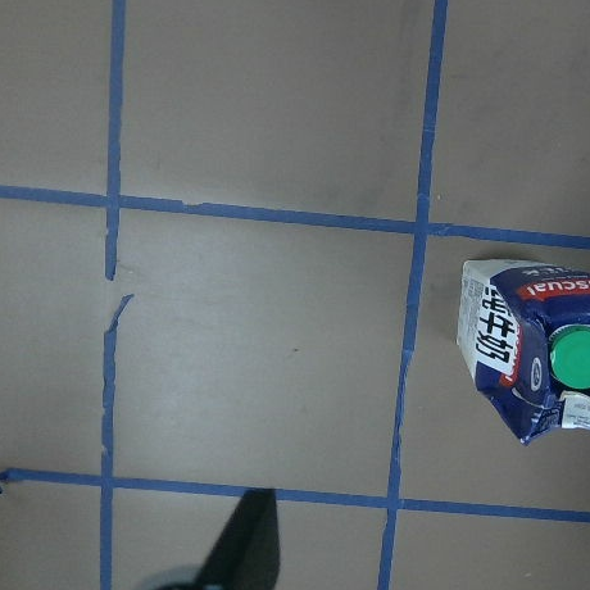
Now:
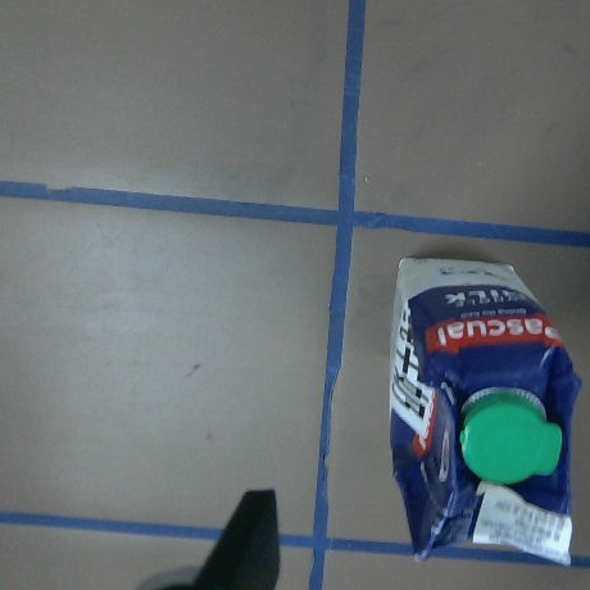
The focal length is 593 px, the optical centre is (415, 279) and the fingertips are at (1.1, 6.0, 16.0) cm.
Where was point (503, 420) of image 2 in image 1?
[580, 343]
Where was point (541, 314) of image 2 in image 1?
out of view
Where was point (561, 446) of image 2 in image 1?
out of view
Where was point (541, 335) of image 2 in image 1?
out of view
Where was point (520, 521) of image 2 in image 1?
out of view
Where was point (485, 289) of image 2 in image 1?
[551, 267]
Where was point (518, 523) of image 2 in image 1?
out of view
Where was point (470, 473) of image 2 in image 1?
[556, 382]
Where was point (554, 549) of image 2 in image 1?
out of view
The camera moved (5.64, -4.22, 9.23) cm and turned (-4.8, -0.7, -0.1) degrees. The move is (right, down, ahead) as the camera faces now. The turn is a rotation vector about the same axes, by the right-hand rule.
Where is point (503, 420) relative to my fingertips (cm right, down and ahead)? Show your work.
In image 1: (580, 343)
Lens distortion: small
Corrected for the turn = (580, 343) rotated by (4.8, 0.7, 0.1) degrees = (587, 294)
Shift in y = 294 − 420 = -126 px
Pixels from centre = 294 − 279 = 15 px
Depth = (focal length × move down − pixels from centre × move ahead) ÷ shift = (593 × (-4.22) − 15 × 9.23) ÷ (-126) = (-2502.46 − 138.45) ÷ (-126) = -2640.91 ÷ (-126) = 21.0 cm
Right of the camera = (x − centre x) × depth ÷ focal length = (503 − 415) × 21.0 ÷ 593 = 3.1 cm
Down from the camera = (y − centre y) × depth ÷ focal length = (420 − 279) × 21.0 ÷ 593 = 5.0 cm
From the fingertips = (right, down, depth) − fingertips = (3.1, 5.0, 21.0) − (1.1, 6.0, 16.0) = (2.0, -1.0, 5.0) cm
If I closed now, would that point be between the fingertips? no
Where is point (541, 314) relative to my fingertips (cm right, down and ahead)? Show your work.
In image 1: out of view, so can't triangulate
Depth ≈ 24.0 cm
Right of the camera = (x − centre x) × depth ÷ focal length = (541 − 415) × 24.0 ÷ 593 = 5.1 cm
Down from the camera = (y − centre y) × depth ÷ focal length = (314 − 279) × 24.0 ÷ 593 = 1.4 cm
From the fingertips = (right, down, depth) − fingertips = (5.1, 1.4, 24.0) − (1.1, 6.0, 16.0) = (4.0, -4.6, 8.0) cm
If I closed now, would that point be between the fingertips? no
